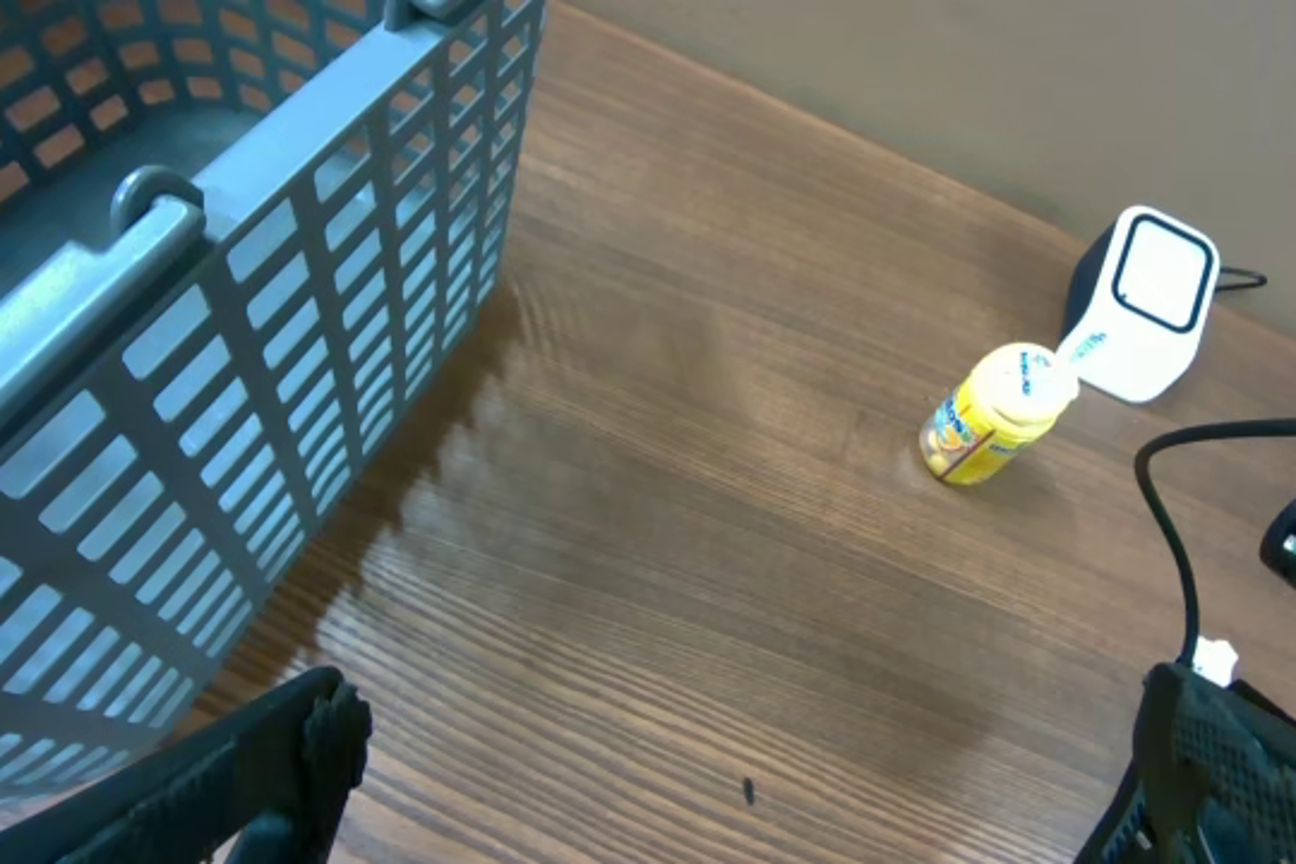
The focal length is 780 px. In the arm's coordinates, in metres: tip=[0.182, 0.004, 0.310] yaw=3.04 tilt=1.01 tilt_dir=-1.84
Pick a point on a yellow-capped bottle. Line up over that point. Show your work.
Yellow-capped bottle: at (1018, 392)
Spot straight below the gripper: (562, 841)
Offset right in the image ≈ 0.226 m
Offset up in the image ≈ 0.233 m
Image right, in the arm's axes = (cos(yaw), sin(yaw)) = (cos(3.04), sin(3.04)) = (-0.995, 0.101)
Image up, in the arm's axes = (-sin(yaw), cos(yaw)) = (-0.101, -0.995)
Move = offset right * image right + offset up * image up = 0.226 * (-0.995, 0.101) + 0.233 * (-0.101, -0.995) = (-0.248, -0.209) m
New position = tip + move = (0.182, 0.004) + (-0.248, -0.209) = (-0.066, -0.205) m
Distance to move = sqrt((-0.248)^2 + (-0.209)^2) = 0.324 m
Lined up to begin with (within 0.02 m)? 0.324 >= 0.02, so no
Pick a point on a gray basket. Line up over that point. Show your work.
Gray basket: at (229, 308)
Spot straight below the gripper: (562, 841)
Offset right in the image ≈ -0.122 m
Offset up in the image ≈ 0.120 m
Image right, in the arm's axes = (cos(yaw), sin(yaw)) = (cos(3.04), sin(3.04)) = (-0.995, 0.101)
Image up, in the arm's axes = (-sin(yaw), cos(yaw)) = (-0.101, -0.995)
Move = offset right * image right + offset up * image up = -0.122 * (-0.995, 0.101) + 0.120 * (-0.101, -0.995) = (0.109, -0.132) m
New position = tip + move = (0.182, 0.004) + (0.109, -0.132) = (0.291, -0.128) m
Distance to move = sqrt(0.109^2 + (-0.132)^2) = 0.171 m
Lined up to begin with (within 0.02 m)? 0.171 >= 0.02, so no
